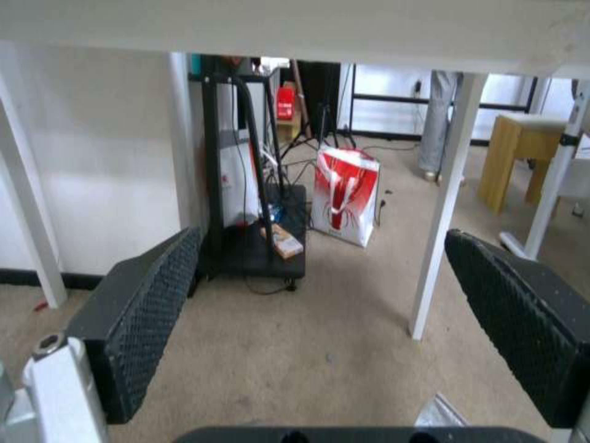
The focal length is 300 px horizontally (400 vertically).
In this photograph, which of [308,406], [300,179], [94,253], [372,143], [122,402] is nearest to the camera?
[122,402]

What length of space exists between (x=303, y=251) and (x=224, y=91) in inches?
21.51

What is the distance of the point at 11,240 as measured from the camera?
39.56 inches

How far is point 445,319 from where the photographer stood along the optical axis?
1.07m

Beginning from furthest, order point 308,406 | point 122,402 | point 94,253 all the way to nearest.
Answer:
point 94,253 > point 308,406 > point 122,402

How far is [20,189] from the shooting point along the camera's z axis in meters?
0.84

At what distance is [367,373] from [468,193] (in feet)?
5.19

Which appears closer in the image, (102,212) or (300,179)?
(102,212)

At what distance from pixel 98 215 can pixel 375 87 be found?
8.138 feet

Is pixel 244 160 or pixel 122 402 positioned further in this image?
pixel 244 160

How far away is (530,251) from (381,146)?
5.270ft

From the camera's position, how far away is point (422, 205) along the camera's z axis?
5.959 feet

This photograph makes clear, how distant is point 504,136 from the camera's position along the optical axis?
5.875ft

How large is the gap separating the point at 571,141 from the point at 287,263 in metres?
1.15

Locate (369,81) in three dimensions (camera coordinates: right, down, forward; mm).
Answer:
(678, -1004, 2769)

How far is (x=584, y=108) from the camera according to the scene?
1.07m

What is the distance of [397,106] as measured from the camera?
2.83m

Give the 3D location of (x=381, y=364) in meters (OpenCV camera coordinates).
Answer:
(0.260, 0.319, 0.904)

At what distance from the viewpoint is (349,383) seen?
0.85 meters

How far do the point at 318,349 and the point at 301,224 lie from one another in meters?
0.52

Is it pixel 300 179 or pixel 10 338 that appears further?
pixel 300 179

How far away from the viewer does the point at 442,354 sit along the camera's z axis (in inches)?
37.05

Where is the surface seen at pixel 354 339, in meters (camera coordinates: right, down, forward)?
(0.189, 0.282, 0.973)
